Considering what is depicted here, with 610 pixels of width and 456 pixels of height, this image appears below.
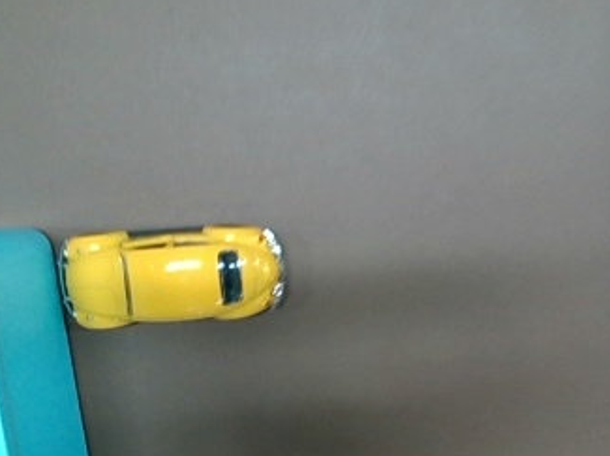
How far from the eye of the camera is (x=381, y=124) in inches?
14.50

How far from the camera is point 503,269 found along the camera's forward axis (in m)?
0.371

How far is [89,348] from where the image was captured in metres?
0.387

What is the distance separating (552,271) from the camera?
14.57 inches

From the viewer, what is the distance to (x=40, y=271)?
0.361m

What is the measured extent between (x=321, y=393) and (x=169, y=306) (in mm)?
94

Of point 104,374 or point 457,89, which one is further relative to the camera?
point 104,374

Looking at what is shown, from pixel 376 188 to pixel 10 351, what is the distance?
187mm

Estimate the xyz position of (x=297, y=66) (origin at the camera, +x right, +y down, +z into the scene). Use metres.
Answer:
(-0.003, -0.079, 0.368)

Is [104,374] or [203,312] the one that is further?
[104,374]

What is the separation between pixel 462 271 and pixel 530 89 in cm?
9.6

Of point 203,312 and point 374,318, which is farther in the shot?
point 374,318

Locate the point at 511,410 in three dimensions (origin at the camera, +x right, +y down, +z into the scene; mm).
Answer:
(111, 97, 378)

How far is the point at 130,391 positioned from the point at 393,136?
19.3 cm

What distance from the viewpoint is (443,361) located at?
0.377m

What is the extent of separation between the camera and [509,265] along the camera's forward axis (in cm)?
37.1

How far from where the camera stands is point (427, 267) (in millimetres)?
373

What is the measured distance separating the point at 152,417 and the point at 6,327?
4.26 inches

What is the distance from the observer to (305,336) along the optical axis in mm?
381

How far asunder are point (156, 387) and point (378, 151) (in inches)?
6.72

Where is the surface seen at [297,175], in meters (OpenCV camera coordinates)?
(-0.003, -0.026, 0.373)
